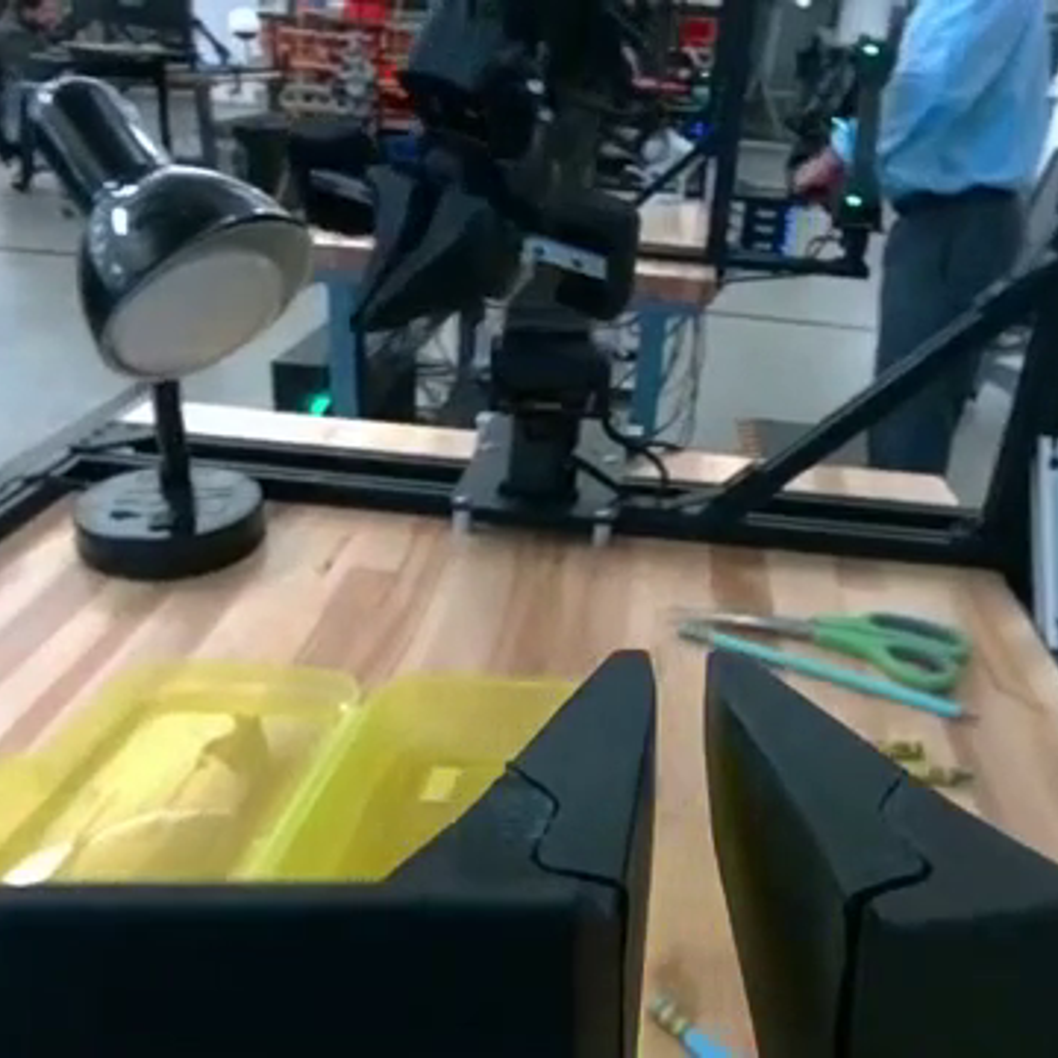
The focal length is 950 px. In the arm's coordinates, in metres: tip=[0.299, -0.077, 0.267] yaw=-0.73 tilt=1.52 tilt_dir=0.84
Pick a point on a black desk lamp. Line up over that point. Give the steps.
Black desk lamp: pixel (174, 280)
Where the gripper would land: below the picture
Error right in the picture ≈ -0.225 m
Error up in the picture ≈ 0.388 m
Picture right, in the arm's axes = (cos(yaw), sin(yaw)) = (cos(-0.73), sin(-0.73)) = (0.745, -0.667)
Picture up, in the arm's axes = (-sin(yaw), cos(yaw)) = (0.667, 0.745)
Move = error right · picture right + error up · picture up = -0.225 · (0.745, -0.667) + 0.388 · (0.667, 0.745) = (0.091, 0.439) m
New position = tip + move = (0.299, -0.077) + (0.091, 0.439) = (0.390, 0.362) m
Distance to move = √(0.091² + 0.439²) = 0.448 m
Lined up already (within 0.02 m)? 0.448 ≥ 0.02, so no
